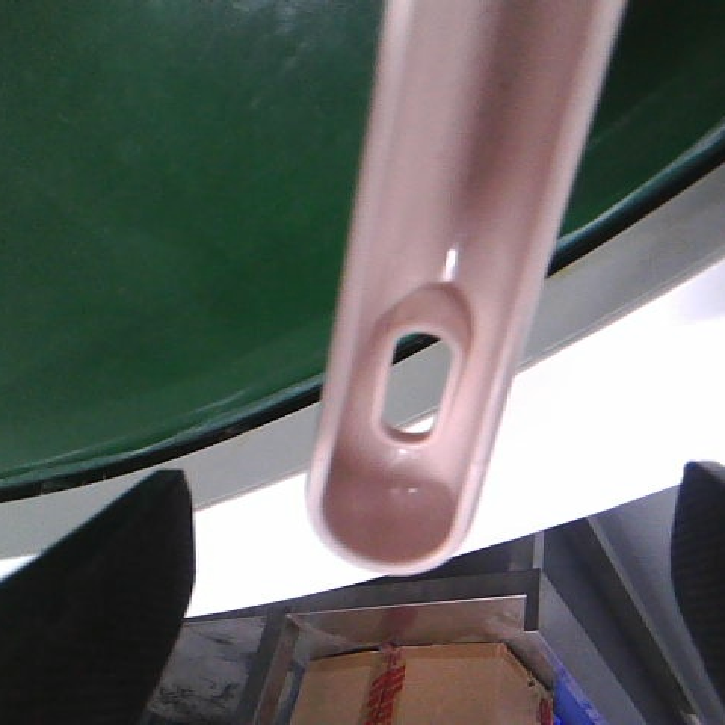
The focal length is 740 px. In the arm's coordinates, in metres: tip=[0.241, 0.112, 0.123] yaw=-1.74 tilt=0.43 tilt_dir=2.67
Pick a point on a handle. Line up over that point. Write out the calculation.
Handle: pixel (487, 83)
Where the gripper would land: (450, 424)
Offset right in the image: about 0.001 m
Offset up in the image: about 0.055 m
Image right, in the arm's axes = (cos(yaw), sin(yaw)) = (cos(-1.74), sin(-1.74)) = (-0.168, -0.986)
Image up, in the arm's axes = (-sin(yaw), cos(yaw)) = (0.986, -0.168)
Move = offset right * image right + offset up * image up = 0.001 * (-0.168, -0.986) + 0.055 * (0.986, -0.168) = (0.054, -0.010) m
Goal = tip + move = (0.241, 0.112) + (0.054, -0.010) = (0.295, 0.102) m
Distance to move = sqrt(0.054^2 + (-0.010)^2) = 0.055 m
Lined up before the move (within 0.02 m)? 0.055 >= 0.02, so no
